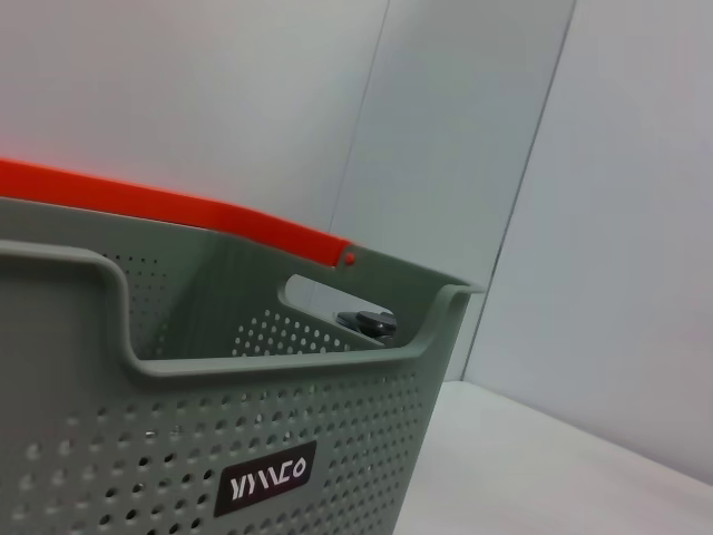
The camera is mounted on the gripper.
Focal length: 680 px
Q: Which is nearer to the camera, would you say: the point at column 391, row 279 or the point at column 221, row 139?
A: the point at column 391, row 279
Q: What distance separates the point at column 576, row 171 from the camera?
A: That's 916 mm.
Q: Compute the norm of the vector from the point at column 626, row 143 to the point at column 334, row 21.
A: ~465 mm
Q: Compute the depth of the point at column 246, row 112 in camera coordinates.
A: The depth is 568 mm.
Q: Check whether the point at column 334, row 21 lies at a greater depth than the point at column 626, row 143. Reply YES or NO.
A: NO
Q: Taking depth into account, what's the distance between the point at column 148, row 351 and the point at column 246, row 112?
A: About 212 mm.
